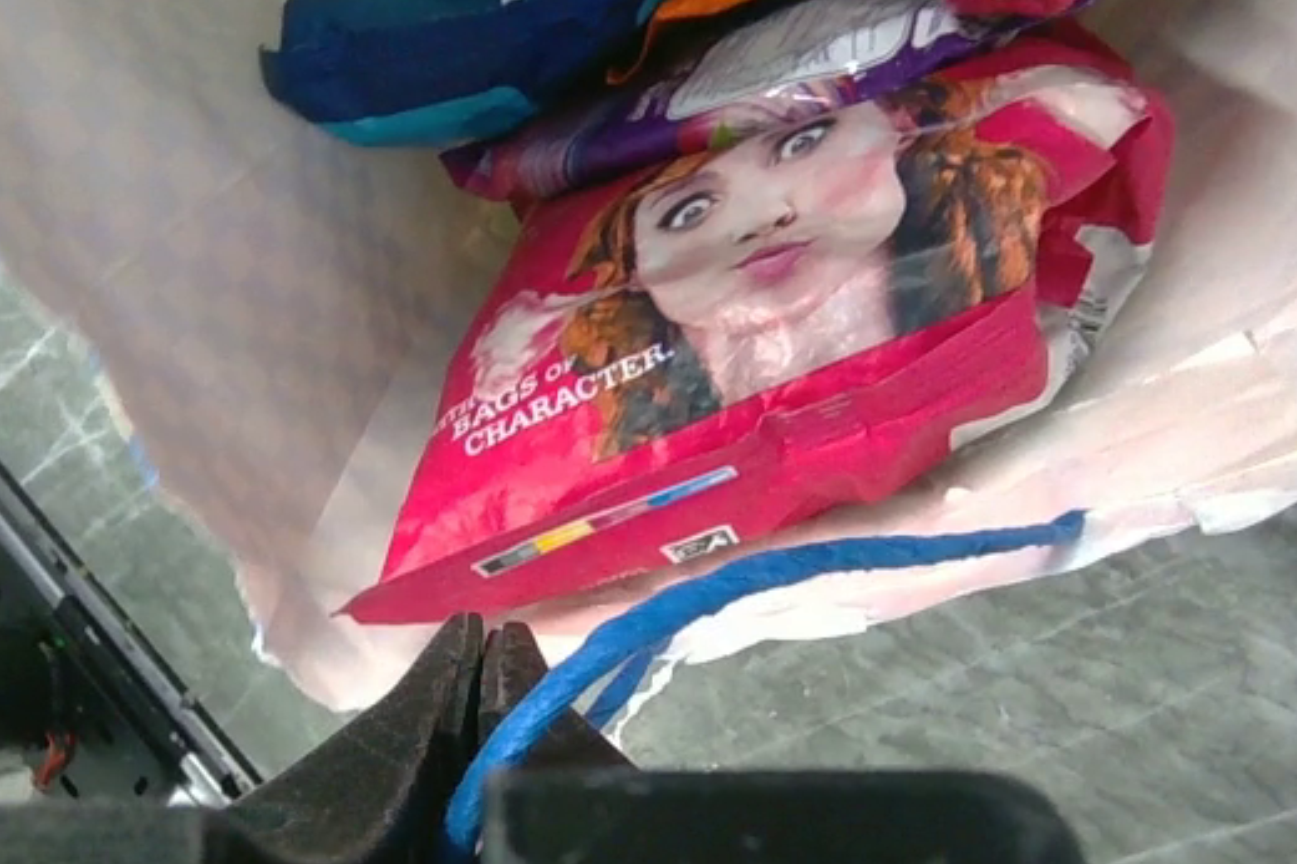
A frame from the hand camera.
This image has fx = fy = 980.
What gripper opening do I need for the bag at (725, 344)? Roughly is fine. About 8 cm
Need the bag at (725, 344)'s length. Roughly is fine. About 15 cm
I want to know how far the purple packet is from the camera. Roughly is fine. About 20 cm
